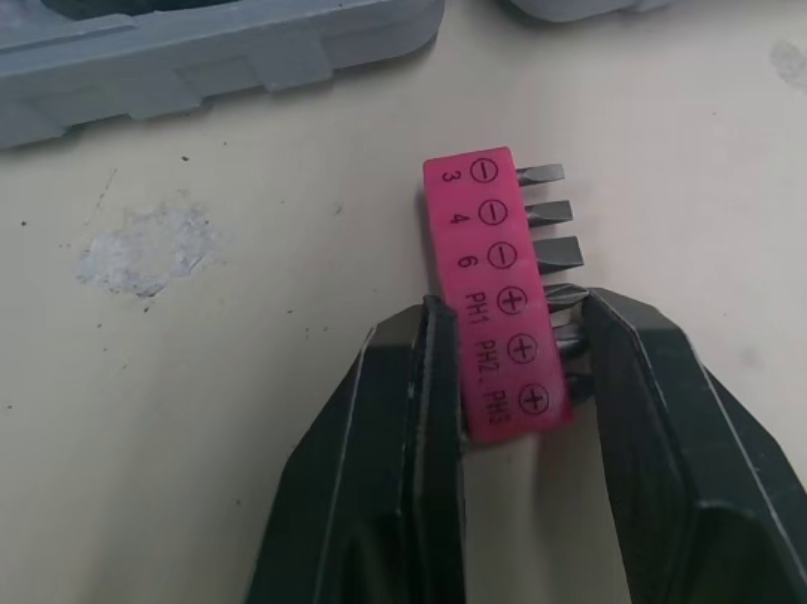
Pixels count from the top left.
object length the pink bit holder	46 mm.
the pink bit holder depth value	93 mm.
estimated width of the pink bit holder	15 mm.
